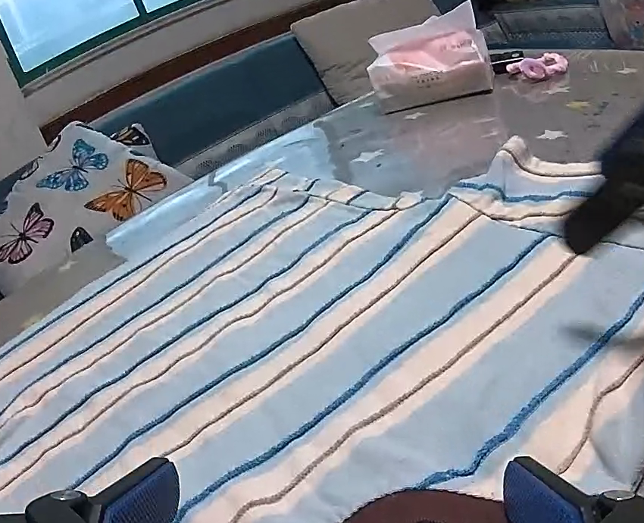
1. Who's closer to the camera, the surface at 386,260 or the surface at 185,72?
The surface at 386,260
2. What's the camera depth reading for the surface at 545,47?
Roughly 1.987 metres
3. Report the depth value at the surface at 251,188.
Roughly 0.483 metres
4. Checking: how far is the surface at 89,201 from my camera right now?
Roughly 1.479 metres
5. At what distance from the camera does the surface at 564,111 appear?
Roughly 0.426 metres
6. What's the distance to the surface at 260,466 from the camera position?
Roughly 0.196 metres
